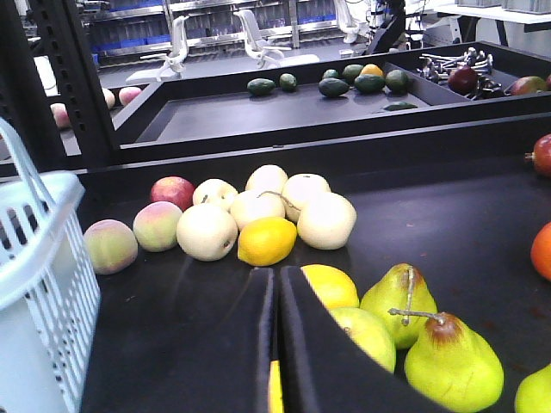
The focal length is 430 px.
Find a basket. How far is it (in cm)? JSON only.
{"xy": [48, 286], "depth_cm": 34.1}
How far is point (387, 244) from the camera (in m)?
0.611
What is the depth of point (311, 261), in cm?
59.5
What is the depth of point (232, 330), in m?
0.083
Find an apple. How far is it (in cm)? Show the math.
Location: (205, 228)
Endpoints: (180, 218), (233, 245)
Span in pixels = √((233 - 180)² + (245 - 218)²) = 59 px
Real span ≈ 8.5 cm
Distance from the camera = focal length · real span / span in pixels = 430 · 8.5 / 59 = 61.9 cm
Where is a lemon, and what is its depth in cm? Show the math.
Location: (267, 240)
Endpoints: (238, 241), (294, 241)
Span in pixels = 294 - 238 = 56 px
Real span ≈ 7.9 cm
Distance from the camera = focal length · real span / span in pixels = 430 · 7.9 / 56 = 60.7 cm
